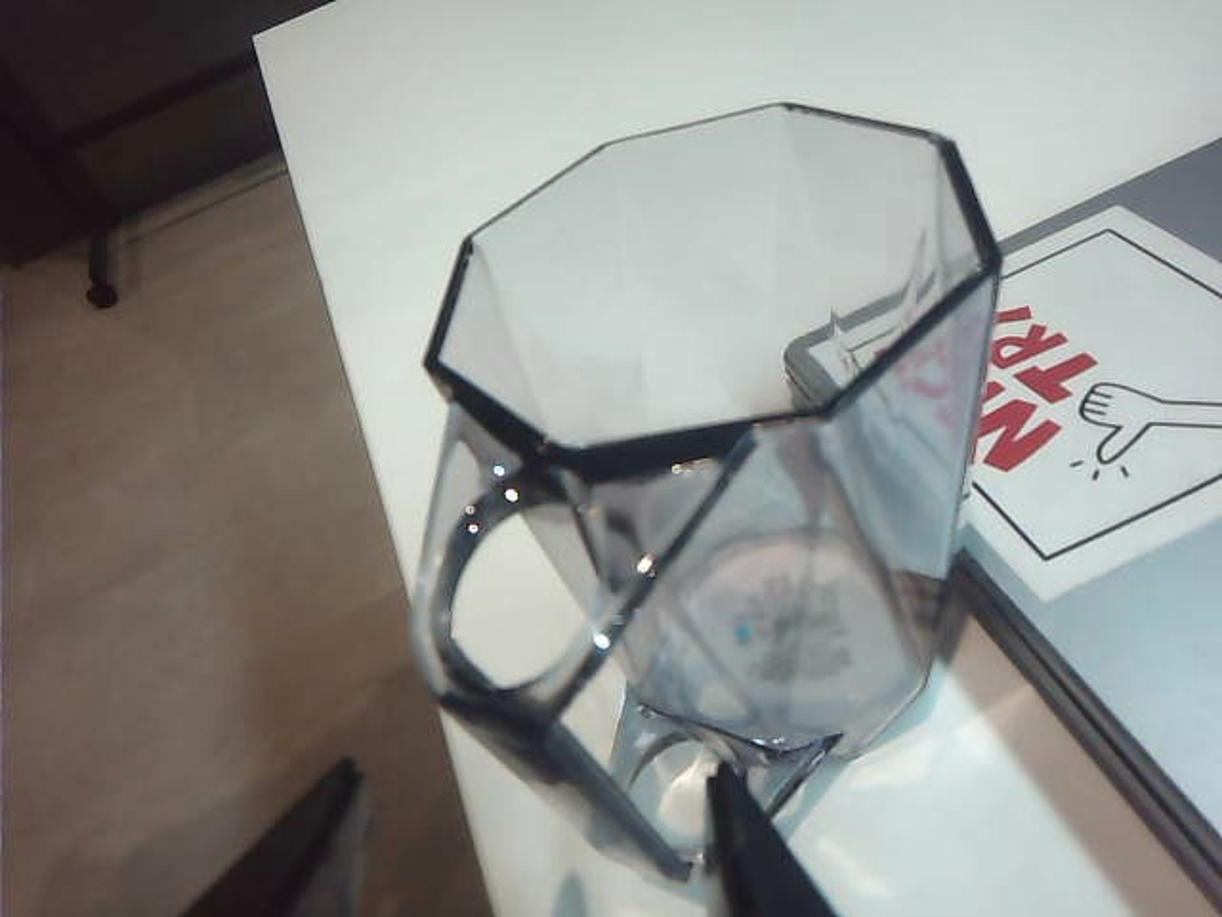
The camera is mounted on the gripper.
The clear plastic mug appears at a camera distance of 0.26 meters.
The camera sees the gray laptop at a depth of 0.17 meters.
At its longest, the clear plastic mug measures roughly 0.12 meters.
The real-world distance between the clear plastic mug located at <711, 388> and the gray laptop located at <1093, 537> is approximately 0.11 meters.
